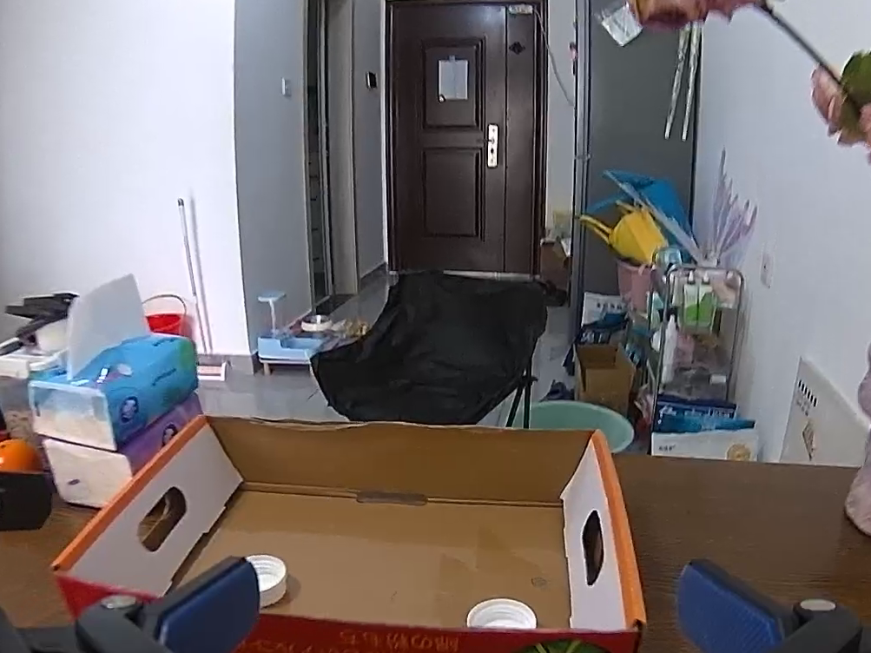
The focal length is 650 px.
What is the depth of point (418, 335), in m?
1.812
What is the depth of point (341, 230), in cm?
395.1
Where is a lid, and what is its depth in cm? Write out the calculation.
Location: (514, 610)
Edges: (468, 613), (534, 613)
Size in pixels = 534 - 468 = 66 px
True size ≈ 4.0 cm
Distance from the camera = focal length · true size / size in pixels = 650 · 4.0 / 66 = 39.4 cm
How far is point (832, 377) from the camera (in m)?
1.204
